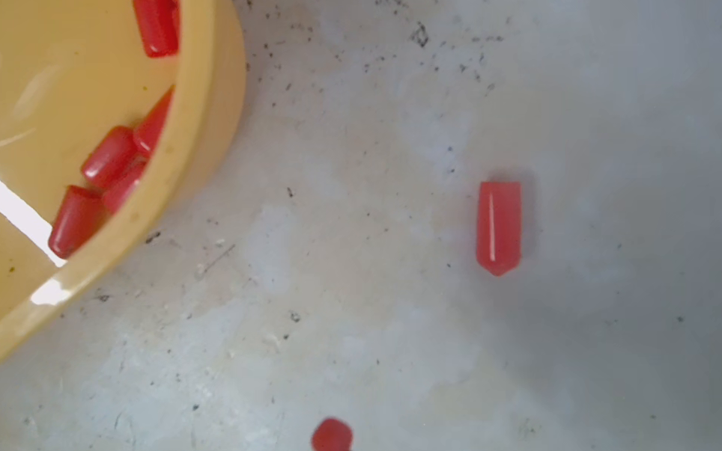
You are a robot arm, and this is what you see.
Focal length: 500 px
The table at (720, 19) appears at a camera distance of 14.0cm.
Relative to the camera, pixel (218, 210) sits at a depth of 15.2cm.
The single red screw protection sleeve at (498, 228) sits 14.2cm from the camera.
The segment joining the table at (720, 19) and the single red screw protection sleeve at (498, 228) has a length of 8.2cm.
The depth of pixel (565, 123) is 14.5cm.
